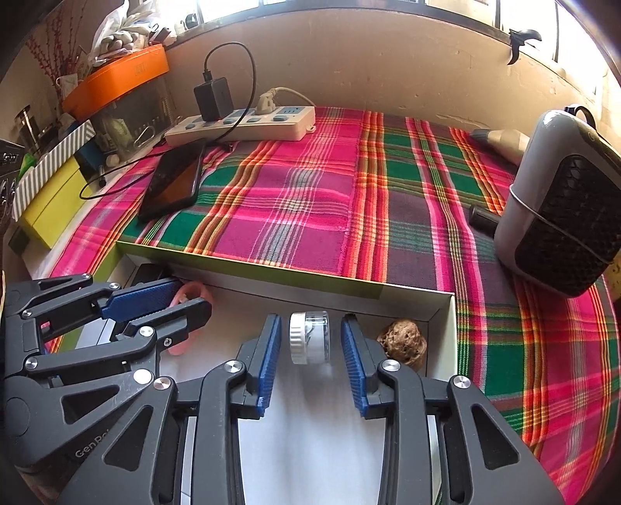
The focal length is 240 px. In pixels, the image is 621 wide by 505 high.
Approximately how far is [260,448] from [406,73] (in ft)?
1.60

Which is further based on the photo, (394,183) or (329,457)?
(394,183)

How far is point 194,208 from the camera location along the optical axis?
0.21 meters

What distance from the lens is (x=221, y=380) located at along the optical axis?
7.0 cm

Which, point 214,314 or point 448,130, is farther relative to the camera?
point 448,130

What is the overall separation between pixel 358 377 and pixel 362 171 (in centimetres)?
20.2

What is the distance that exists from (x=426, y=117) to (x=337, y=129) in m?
0.19

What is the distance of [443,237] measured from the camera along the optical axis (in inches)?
6.60

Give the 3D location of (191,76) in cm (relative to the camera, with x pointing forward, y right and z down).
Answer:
(34.9, -24.9, -39.2)

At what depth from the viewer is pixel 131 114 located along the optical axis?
1.032ft

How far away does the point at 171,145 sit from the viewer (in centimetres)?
32.9

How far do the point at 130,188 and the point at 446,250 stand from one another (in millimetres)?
393

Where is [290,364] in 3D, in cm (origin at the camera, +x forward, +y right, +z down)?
(12.3, -1.0, 5.7)

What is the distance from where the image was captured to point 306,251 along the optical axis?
0.554ft

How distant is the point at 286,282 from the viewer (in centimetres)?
12.7

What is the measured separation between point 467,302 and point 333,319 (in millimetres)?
93

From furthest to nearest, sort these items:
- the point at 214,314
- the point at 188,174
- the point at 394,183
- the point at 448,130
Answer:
the point at 448,130 > the point at 188,174 > the point at 394,183 > the point at 214,314

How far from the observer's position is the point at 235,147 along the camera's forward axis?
0.28m

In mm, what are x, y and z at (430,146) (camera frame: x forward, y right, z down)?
(259, 160, -150)

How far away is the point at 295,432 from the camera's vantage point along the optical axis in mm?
101

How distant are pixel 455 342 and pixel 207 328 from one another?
139mm

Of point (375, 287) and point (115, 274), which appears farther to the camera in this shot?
point (115, 274)

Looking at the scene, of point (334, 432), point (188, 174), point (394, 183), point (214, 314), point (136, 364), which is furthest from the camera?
point (188, 174)
